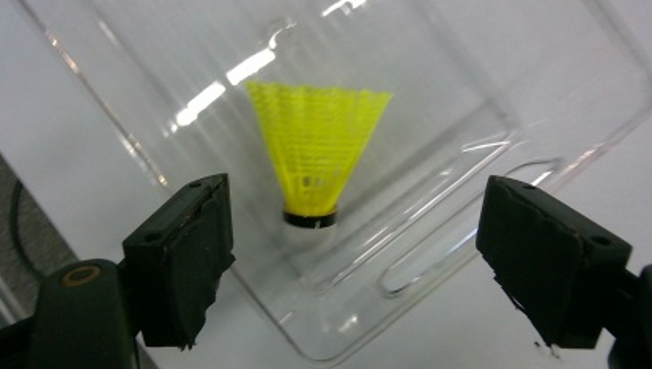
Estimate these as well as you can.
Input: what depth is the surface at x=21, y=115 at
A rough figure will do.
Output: That's 18 cm.
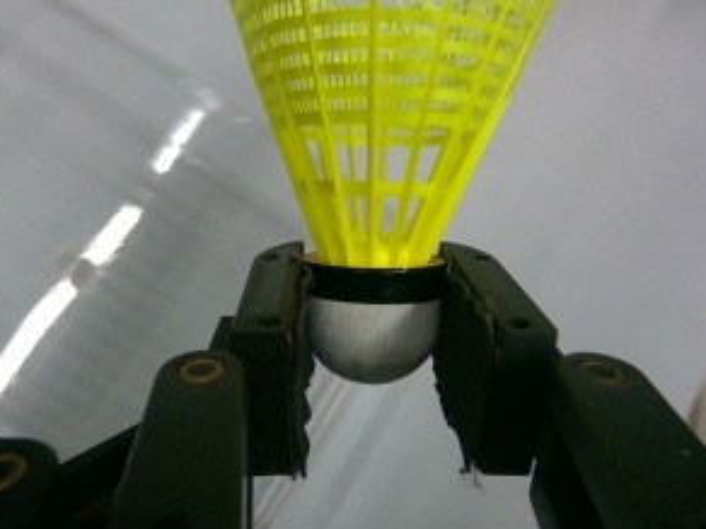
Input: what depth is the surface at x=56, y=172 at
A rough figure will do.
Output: That's 24 cm.
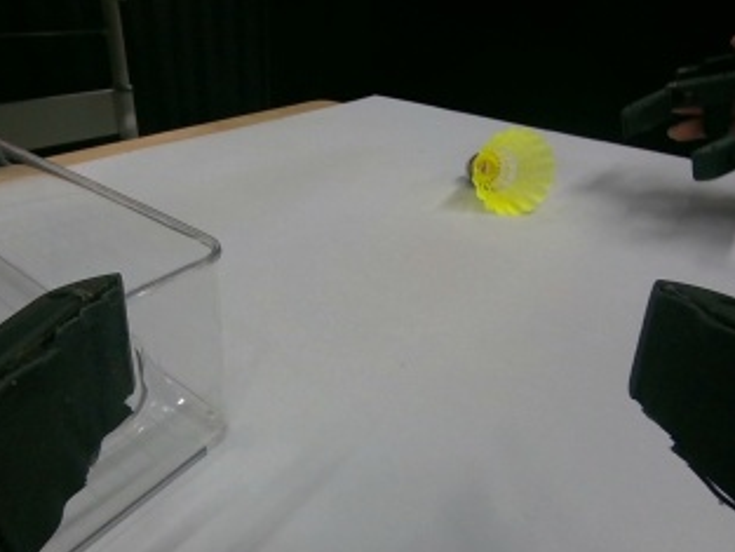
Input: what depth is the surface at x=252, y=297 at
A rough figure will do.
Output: That's 27 cm.
